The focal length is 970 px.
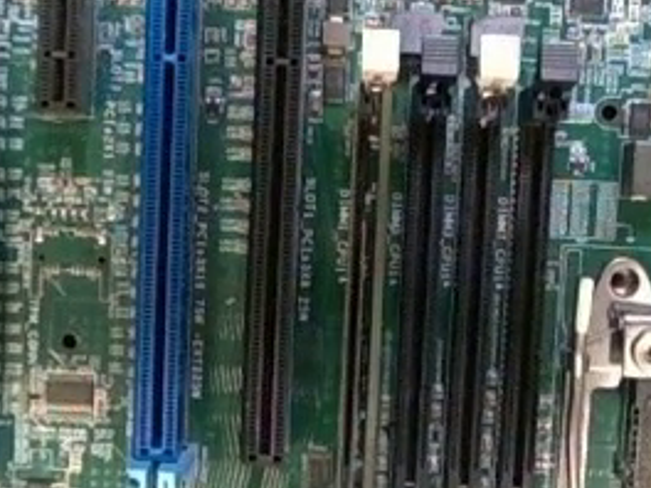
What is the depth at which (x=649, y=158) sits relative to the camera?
0.183 meters

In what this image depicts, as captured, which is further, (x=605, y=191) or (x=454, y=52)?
(x=605, y=191)

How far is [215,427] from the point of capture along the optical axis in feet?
0.622

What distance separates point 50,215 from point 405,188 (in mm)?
69

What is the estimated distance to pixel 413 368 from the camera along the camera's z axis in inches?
7.36

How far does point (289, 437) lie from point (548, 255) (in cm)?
6.1

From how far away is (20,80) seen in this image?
18.4 cm

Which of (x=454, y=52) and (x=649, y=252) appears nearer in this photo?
(x=454, y=52)

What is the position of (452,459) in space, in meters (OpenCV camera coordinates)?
(0.024, 0.042, 0.188)

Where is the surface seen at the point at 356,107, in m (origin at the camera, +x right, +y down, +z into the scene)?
(0.006, -0.026, 0.184)

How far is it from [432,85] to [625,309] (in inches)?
2.24

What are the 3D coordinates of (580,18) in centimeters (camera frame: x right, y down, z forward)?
(4.8, -4.2, 18.5)

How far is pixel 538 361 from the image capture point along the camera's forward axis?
186 millimetres

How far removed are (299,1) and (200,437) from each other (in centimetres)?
8.5

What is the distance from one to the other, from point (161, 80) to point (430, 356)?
0.072 metres

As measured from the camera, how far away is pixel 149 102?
176mm

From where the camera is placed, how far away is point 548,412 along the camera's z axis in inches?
7.46

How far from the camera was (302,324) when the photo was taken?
7.40 inches

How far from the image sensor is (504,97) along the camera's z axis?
17.9cm
